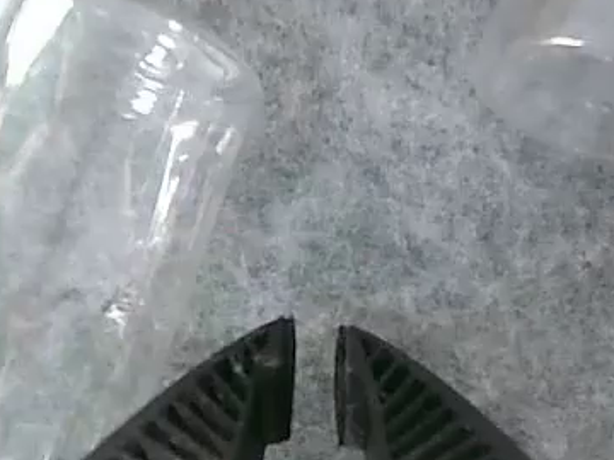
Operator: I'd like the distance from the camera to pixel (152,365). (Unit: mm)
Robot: 145
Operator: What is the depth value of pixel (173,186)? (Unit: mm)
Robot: 148
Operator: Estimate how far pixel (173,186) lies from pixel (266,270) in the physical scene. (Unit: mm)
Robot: 24
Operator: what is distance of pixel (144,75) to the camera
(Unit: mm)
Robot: 150
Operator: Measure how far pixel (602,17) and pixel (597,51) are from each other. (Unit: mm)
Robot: 9
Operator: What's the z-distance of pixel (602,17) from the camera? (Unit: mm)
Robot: 150
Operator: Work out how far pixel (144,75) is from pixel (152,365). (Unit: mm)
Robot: 55
